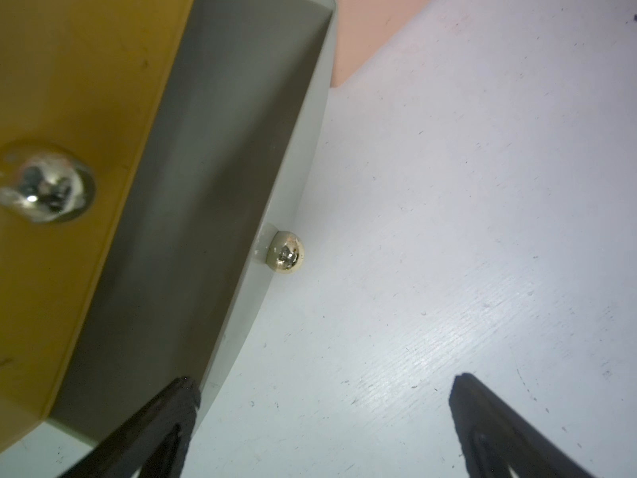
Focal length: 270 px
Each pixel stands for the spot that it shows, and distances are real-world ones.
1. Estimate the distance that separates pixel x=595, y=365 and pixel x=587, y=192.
12.4 cm
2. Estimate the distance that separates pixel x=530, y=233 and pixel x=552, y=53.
12.9 cm
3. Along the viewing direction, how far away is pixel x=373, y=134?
20.7 cm
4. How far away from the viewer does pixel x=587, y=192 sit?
19.7 cm
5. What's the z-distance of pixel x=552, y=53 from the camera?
19.6 cm
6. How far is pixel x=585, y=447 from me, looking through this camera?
20.2 cm
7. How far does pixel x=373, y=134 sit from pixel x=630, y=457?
30.4 cm
